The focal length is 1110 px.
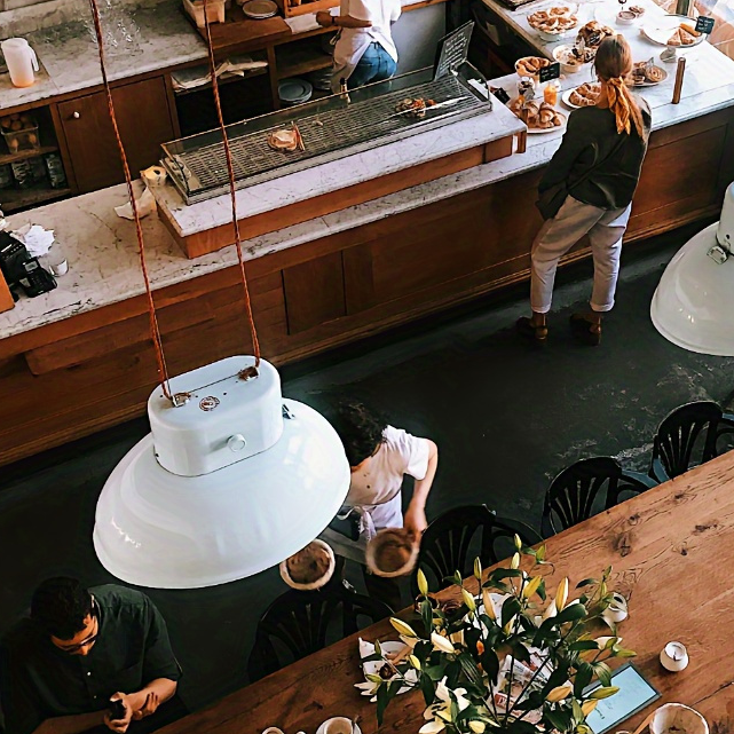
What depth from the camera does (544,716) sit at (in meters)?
2.61

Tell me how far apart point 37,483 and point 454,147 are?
2.44 metres

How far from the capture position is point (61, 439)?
5.11 meters

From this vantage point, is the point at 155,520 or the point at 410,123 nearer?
the point at 155,520

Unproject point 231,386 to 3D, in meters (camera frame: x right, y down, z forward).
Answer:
(-0.26, 0.04, 2.14)

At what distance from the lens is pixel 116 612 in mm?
3439

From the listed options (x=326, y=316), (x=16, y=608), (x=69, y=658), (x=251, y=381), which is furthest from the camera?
(x=326, y=316)

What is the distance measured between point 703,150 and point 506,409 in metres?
1.87

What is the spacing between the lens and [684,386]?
5302 mm

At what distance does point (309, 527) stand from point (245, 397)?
0.30m

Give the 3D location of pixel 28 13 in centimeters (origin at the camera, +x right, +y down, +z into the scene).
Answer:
(-183, -192, 615)

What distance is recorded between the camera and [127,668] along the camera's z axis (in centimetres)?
349

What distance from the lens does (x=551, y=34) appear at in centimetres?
611

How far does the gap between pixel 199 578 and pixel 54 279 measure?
293cm

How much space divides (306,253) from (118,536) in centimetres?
304

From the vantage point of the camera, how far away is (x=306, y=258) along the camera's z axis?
512 cm

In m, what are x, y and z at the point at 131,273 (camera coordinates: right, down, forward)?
(-1.00, -0.40, 4.82)

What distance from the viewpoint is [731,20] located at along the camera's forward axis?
19.6ft

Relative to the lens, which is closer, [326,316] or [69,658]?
[69,658]

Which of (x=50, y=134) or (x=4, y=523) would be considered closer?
(x=4, y=523)

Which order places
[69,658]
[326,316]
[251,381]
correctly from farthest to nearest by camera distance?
[326,316] → [69,658] → [251,381]

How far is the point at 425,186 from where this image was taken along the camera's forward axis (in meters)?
5.27

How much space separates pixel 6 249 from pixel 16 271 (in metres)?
0.10
